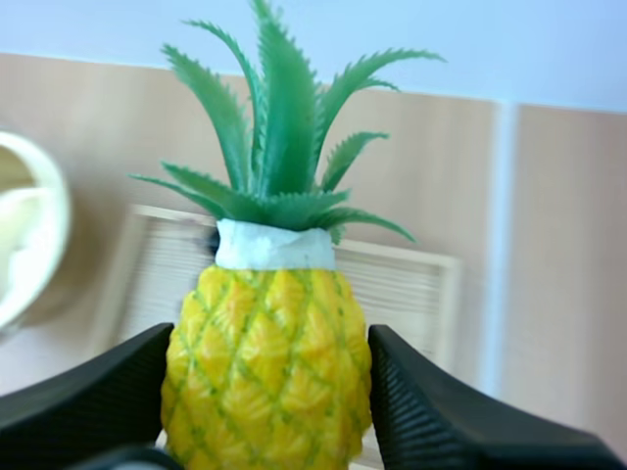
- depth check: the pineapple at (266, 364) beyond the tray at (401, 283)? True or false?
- false
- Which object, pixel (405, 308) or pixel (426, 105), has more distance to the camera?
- pixel (426, 105)
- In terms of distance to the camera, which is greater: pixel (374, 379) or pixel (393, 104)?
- pixel (393, 104)
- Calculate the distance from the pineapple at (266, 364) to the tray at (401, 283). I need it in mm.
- 218 mm
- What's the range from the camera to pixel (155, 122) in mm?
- 356 mm
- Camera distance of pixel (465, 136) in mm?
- 324 mm
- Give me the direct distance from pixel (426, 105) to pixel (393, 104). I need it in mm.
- 29 mm
